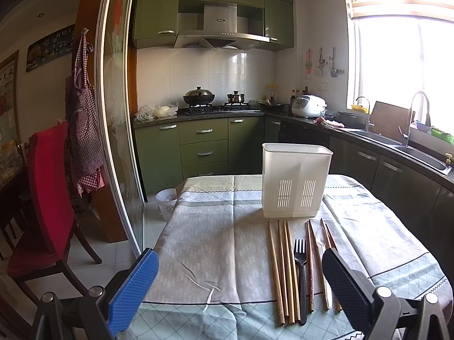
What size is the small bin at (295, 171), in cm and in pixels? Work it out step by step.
True span: about 16.3 cm
Edge pixels: (296, 217), (297, 144)
Span in the image = sqrt((297 - 296)^2 + (217 - 144)^2) = 73 px
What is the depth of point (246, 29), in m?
1.78
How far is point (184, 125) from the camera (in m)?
1.62
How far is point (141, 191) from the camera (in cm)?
163.4
